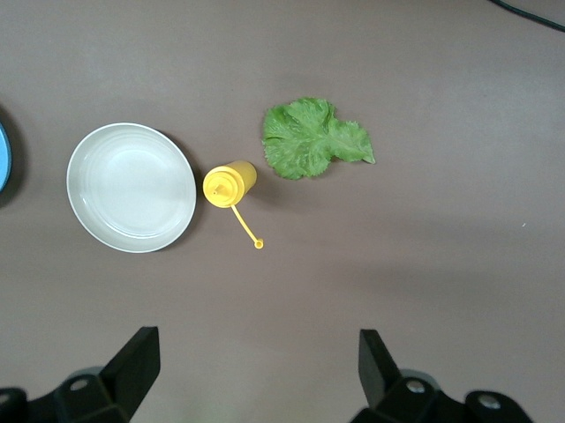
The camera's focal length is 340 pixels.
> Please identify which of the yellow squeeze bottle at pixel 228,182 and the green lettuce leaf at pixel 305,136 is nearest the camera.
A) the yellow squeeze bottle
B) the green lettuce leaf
A
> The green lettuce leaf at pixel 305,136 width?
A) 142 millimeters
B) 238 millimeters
A
